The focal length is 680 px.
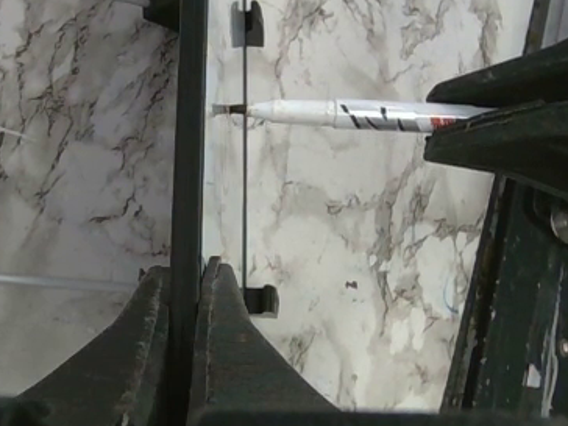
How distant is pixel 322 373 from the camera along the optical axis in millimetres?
378

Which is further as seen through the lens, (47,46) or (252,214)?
(252,214)

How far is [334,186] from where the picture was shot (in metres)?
0.422

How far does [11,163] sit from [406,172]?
268 mm

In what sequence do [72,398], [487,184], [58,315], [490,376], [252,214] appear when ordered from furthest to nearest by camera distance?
1. [487,184]
2. [490,376]
3. [252,214]
4. [58,315]
5. [72,398]

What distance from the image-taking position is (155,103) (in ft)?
1.161

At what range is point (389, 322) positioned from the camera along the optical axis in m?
0.421

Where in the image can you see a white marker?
(334, 113)

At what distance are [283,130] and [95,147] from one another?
124mm

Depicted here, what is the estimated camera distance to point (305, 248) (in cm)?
39.4

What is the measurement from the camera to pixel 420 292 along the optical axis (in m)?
0.446

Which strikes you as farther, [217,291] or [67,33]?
[67,33]

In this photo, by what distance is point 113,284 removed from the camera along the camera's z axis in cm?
30.9

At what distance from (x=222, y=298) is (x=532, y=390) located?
419 millimetres

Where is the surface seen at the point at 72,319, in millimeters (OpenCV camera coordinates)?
(-96, 48, 298)

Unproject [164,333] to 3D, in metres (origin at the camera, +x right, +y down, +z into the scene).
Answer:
(-0.019, 0.019, 0.108)

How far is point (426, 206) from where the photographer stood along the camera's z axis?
1.547 ft

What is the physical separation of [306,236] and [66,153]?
0.148m
